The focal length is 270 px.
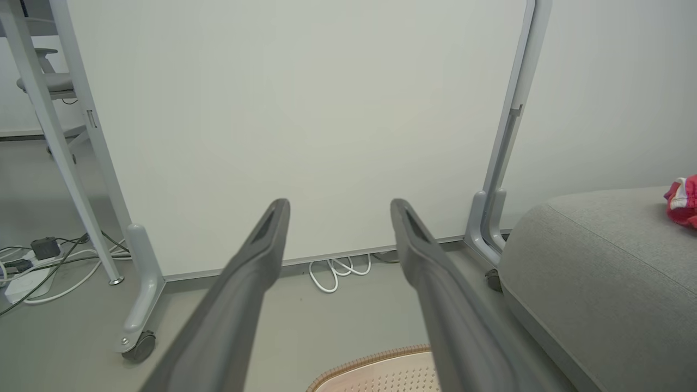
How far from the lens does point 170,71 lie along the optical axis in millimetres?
514

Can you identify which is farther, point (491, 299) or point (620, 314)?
point (491, 299)

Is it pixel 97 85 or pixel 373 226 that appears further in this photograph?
pixel 373 226

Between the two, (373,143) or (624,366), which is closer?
(624,366)

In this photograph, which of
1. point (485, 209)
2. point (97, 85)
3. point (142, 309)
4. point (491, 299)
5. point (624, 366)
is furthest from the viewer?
point (485, 209)

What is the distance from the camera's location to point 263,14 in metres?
0.511

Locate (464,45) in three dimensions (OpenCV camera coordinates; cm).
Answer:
(27.7, -33.7, 62.4)

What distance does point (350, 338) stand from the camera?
0.630 m

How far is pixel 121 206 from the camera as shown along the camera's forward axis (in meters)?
0.596

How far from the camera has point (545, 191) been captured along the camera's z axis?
0.890 m

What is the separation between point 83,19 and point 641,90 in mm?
1458

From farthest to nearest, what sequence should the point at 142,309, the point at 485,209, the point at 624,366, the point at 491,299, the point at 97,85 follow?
the point at 485,209, the point at 491,299, the point at 142,309, the point at 97,85, the point at 624,366

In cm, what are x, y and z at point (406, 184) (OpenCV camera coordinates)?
(16.6, -0.8, 74.9)

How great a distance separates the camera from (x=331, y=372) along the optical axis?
409mm

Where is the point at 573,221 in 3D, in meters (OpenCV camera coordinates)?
(0.433, 0.065, 0.498)

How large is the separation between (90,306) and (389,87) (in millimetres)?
977

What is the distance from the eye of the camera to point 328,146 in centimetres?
65.2

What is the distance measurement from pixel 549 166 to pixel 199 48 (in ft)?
3.347

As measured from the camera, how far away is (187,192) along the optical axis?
0.619 metres

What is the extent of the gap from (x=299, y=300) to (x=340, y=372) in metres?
0.340

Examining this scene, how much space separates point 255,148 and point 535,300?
2.259 feet

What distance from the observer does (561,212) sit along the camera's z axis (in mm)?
528

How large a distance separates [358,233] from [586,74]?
798 millimetres
